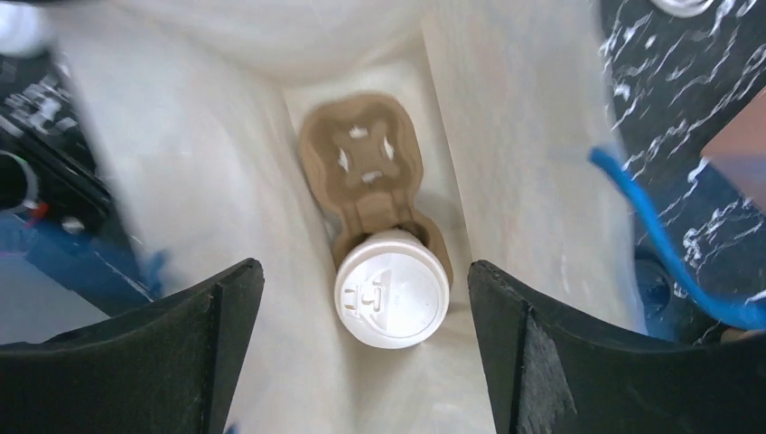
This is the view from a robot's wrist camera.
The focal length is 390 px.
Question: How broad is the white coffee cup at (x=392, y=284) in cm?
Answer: 8.9

